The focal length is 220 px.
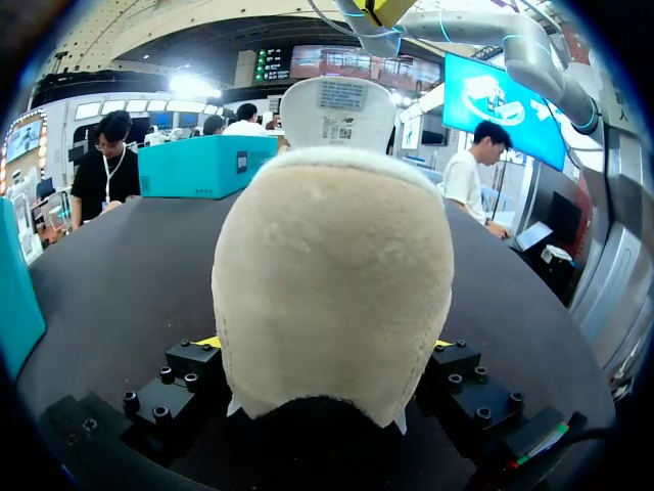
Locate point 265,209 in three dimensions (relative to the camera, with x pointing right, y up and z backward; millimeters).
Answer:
(-14, 9, -48)

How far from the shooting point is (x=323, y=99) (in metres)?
0.102

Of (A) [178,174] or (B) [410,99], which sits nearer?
(A) [178,174]

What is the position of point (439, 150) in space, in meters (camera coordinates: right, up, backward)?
(2.795, 2.412, -4.320)

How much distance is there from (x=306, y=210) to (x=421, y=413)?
0.129m

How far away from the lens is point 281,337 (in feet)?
0.161

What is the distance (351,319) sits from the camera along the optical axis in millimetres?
48

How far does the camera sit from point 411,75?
3860mm

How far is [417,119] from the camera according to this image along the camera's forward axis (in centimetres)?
474.6

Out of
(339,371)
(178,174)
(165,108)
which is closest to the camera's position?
(339,371)

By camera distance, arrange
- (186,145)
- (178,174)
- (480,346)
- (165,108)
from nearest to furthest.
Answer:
(480,346) → (186,145) → (178,174) → (165,108)

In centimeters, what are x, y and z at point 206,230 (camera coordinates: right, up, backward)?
(-17.0, 2.8, -27.8)

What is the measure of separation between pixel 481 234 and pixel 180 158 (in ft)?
2.290

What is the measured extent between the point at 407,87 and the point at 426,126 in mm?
1171

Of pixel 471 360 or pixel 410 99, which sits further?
pixel 410 99

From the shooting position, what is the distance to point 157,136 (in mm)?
3708

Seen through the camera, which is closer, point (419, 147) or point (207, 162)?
point (207, 162)

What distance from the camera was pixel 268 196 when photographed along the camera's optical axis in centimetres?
4.8

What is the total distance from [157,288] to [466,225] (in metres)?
0.573

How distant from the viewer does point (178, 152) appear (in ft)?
1.211

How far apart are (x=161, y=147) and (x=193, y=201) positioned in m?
0.177

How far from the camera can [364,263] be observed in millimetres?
47

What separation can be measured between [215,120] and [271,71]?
409.4 cm
